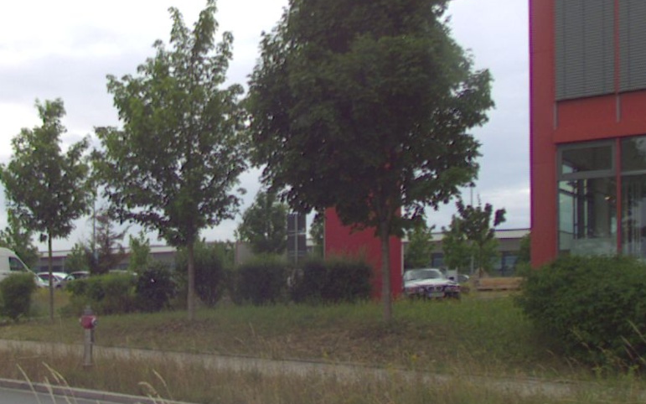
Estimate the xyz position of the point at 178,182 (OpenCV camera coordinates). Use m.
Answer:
(-3.60, -0.51, 20.75)

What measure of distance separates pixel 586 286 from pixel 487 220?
643 inches

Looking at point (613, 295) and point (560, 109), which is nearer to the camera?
point (613, 295)

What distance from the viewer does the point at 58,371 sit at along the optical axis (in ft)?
39.5

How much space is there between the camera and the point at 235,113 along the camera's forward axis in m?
22.6

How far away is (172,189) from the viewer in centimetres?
2023

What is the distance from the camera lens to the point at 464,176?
54.7ft

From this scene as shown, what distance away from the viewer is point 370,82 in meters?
16.1

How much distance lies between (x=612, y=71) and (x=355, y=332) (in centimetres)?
1019

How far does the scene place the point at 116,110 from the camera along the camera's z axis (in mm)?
20149

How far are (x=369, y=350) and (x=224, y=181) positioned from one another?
19.8 ft

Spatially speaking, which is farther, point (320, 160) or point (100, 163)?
point (100, 163)

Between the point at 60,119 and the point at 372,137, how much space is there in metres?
11.4

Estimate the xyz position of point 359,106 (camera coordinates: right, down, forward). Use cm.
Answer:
(61, -168, 1610)

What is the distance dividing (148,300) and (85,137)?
5.59 metres

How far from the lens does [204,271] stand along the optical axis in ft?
86.2

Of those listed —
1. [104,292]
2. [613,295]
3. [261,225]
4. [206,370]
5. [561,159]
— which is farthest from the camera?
[261,225]

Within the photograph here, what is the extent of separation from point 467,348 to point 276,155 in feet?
18.7

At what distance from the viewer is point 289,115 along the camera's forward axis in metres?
17.6

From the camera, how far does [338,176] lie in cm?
1806

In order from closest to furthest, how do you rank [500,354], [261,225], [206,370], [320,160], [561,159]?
[206,370], [500,354], [320,160], [561,159], [261,225]

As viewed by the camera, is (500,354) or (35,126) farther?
(35,126)

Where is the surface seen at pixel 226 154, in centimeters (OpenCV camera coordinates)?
(-231, -111, 2011)
